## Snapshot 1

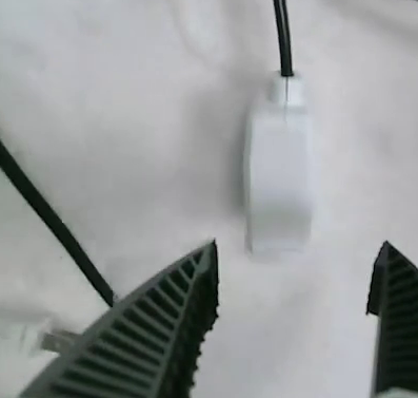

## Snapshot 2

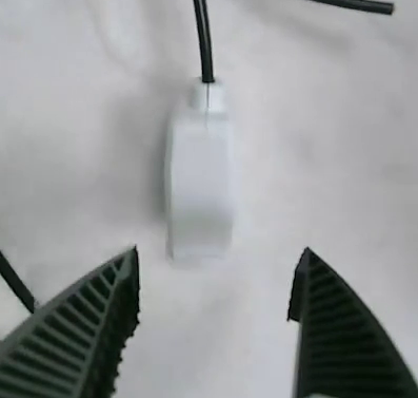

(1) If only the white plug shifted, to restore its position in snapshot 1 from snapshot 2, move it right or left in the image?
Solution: Right.
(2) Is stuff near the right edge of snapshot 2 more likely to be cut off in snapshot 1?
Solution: Yes.
